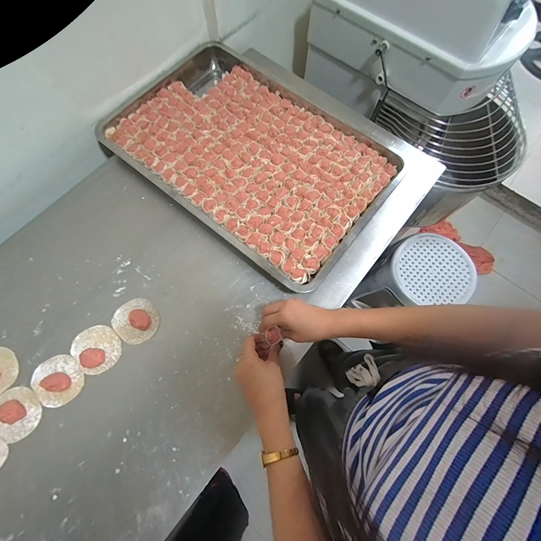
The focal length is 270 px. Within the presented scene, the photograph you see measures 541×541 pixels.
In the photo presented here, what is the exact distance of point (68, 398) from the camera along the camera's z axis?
1.530 ft

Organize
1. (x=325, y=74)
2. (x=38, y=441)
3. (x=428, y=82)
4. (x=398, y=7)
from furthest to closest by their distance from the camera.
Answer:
(x=325, y=74)
(x=428, y=82)
(x=398, y=7)
(x=38, y=441)

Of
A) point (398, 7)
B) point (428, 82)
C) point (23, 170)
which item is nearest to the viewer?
point (23, 170)

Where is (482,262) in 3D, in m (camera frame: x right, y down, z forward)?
(1.080, -0.041, 1.392)

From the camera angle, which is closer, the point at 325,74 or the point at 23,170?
the point at 23,170

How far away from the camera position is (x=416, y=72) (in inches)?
27.61

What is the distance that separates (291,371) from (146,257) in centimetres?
89.9

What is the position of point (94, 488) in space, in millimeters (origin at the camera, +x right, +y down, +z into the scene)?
(-277, 343, 430)

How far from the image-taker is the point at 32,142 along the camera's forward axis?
524mm

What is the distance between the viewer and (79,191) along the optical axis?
604 mm

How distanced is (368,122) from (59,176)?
2.321 ft

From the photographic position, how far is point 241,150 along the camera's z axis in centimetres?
60.5

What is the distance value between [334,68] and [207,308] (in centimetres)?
83.5

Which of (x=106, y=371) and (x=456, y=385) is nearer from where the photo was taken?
(x=456, y=385)

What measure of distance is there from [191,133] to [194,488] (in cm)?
68.0

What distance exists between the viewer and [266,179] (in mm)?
580

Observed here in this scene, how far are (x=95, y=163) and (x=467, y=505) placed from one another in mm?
803

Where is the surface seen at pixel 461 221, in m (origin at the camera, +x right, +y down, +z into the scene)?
(1.012, -0.261, 1.444)

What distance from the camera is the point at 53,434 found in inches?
17.74

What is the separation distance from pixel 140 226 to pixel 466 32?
2.749 ft

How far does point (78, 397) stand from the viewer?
468 millimetres

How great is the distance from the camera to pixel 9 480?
0.428m
